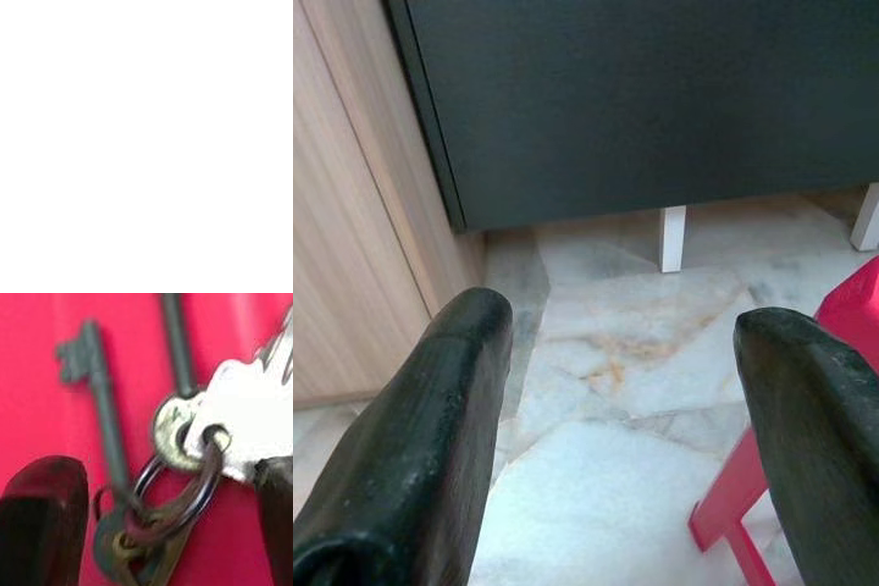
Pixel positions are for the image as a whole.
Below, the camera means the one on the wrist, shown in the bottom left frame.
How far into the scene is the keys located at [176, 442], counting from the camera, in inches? 4.5
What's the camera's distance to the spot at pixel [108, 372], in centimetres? 13.2
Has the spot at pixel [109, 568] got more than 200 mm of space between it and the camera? No
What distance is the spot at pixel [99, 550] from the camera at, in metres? 0.120
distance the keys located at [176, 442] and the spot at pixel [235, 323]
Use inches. 1.3
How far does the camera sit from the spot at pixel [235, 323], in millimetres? 122
